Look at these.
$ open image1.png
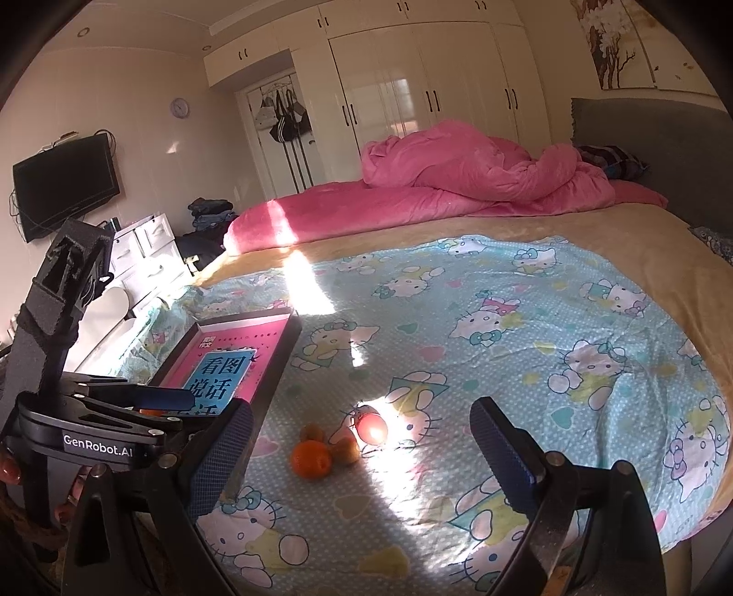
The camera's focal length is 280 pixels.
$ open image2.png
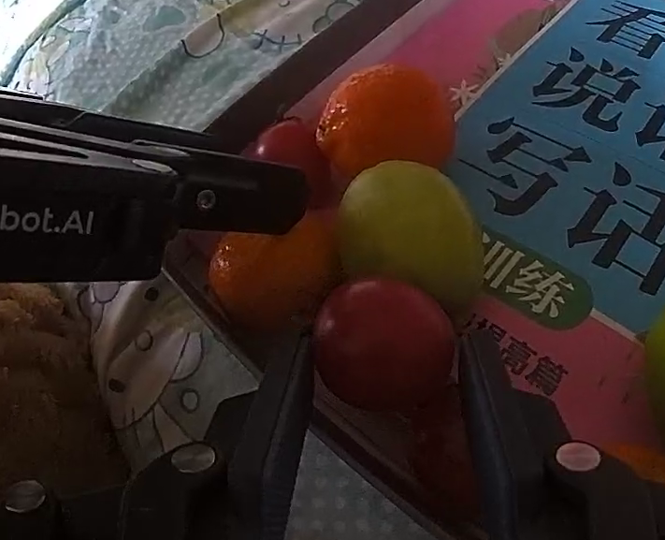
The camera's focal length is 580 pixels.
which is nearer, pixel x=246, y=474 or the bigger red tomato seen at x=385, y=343 pixel x=246, y=474
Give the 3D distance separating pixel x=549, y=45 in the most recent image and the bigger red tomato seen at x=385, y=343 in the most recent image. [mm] I'd say 166 millimeters.
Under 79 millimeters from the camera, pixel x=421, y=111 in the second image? no
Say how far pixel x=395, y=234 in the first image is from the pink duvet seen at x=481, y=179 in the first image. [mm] Just about 273 millimeters.
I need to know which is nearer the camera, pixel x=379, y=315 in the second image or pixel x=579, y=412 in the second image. It looks like pixel x=379, y=315 in the second image is nearer.
